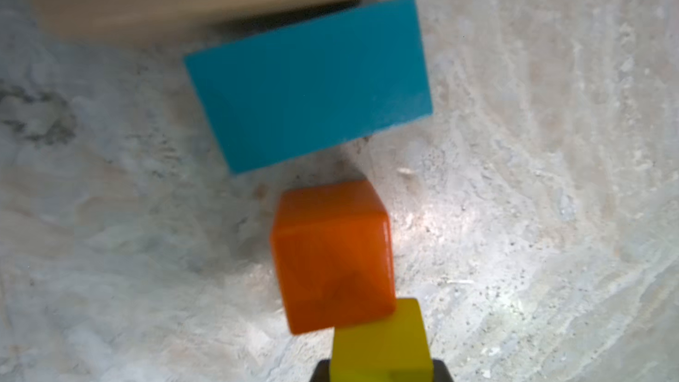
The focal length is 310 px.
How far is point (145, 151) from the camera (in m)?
0.089
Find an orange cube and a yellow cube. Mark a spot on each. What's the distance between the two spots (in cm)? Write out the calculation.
Orange cube: pixel (330, 235), depth ≈ 7.5 cm
Yellow cube: pixel (382, 364), depth ≈ 7.0 cm
Gap in the image plane ≈ 2.9 cm
Depth gap = 7.5 - 7.0 = 0.5 cm
Distance = sqrt(gap in the image plane^2 + depth gap^2) = sqrt(2.9^2 + 0.5^2) = 2.9 cm
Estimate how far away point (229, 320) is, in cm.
11.1
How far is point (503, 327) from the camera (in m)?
0.138
